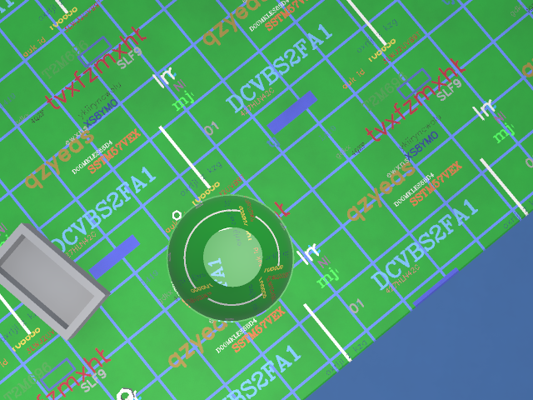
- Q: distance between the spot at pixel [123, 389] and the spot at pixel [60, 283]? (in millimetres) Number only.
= 131
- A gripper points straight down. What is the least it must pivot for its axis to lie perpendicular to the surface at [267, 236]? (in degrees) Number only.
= 58
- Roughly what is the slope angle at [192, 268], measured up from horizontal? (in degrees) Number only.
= 58
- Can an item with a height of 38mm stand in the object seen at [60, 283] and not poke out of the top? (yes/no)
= no
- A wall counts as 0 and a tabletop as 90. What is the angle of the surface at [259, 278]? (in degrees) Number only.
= 37
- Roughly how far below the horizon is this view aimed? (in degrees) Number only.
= 87
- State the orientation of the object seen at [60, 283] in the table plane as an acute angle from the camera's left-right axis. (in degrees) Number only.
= 40
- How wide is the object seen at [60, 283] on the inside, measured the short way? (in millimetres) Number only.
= 46
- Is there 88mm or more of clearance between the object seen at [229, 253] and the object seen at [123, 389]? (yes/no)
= yes
